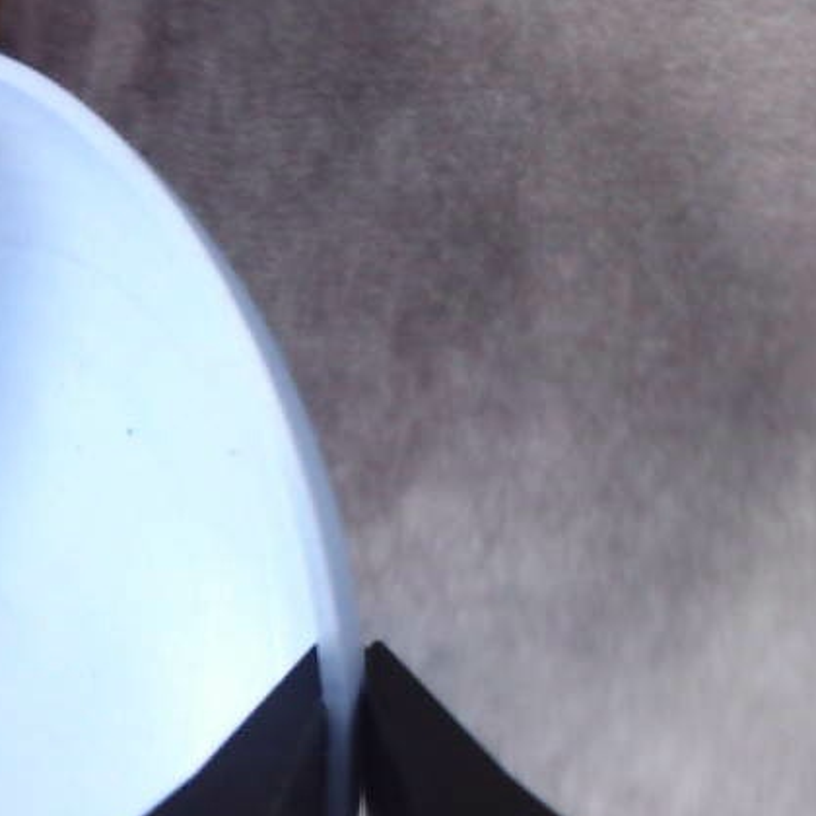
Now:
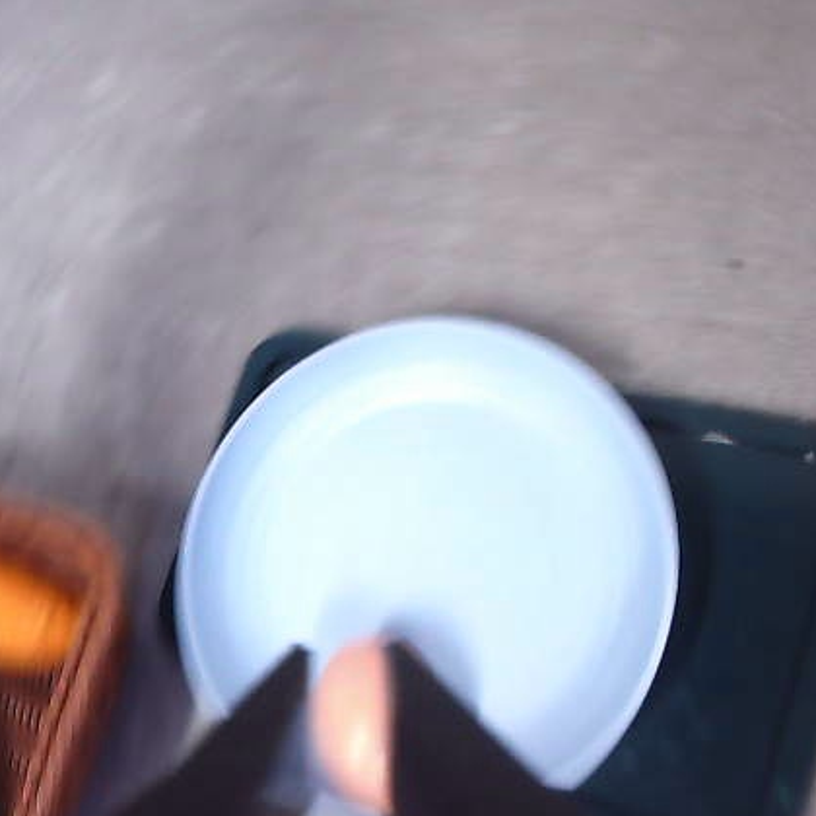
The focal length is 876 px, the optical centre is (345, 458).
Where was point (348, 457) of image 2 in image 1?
out of view
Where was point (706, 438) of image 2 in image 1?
out of view
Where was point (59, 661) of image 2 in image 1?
out of view
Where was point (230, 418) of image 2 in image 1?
out of view
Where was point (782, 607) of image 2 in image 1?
out of view
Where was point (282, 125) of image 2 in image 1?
out of view
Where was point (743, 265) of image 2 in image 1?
out of view
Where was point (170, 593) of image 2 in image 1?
out of view
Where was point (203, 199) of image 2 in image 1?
out of view
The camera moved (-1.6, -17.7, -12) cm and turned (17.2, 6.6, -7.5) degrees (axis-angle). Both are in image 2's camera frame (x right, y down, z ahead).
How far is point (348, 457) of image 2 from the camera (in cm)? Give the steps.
In image 1: out of view, so can't triangulate
Depth by eye ≈ 38.0 cm
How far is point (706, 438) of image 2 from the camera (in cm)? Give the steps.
In image 1: out of view, so can't triangulate
Depth by eye ≈ 33.1 cm
